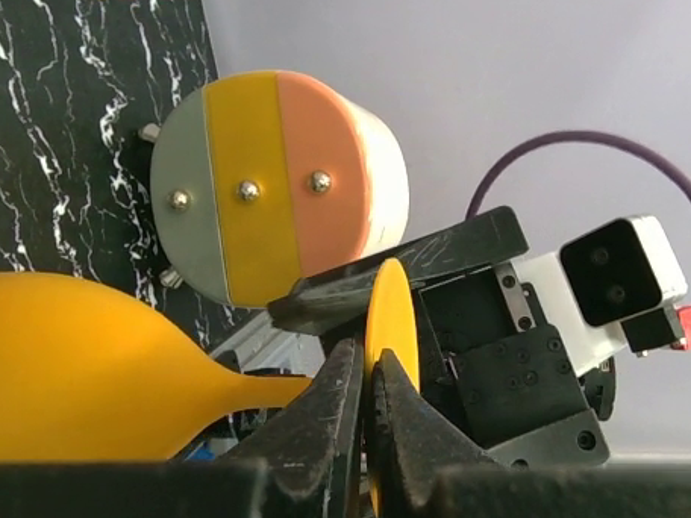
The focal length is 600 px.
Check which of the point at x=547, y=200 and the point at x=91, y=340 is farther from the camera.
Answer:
point at x=547, y=200
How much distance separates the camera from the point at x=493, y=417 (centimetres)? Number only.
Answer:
24.6
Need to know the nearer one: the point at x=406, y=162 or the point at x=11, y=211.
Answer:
point at x=11, y=211
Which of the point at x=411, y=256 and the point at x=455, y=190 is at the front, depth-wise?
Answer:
point at x=411, y=256
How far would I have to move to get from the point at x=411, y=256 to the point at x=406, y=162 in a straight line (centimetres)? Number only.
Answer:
59.2
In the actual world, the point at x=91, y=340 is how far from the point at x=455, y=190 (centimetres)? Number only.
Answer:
67.5
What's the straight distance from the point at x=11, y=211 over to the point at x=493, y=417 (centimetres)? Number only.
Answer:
42.2
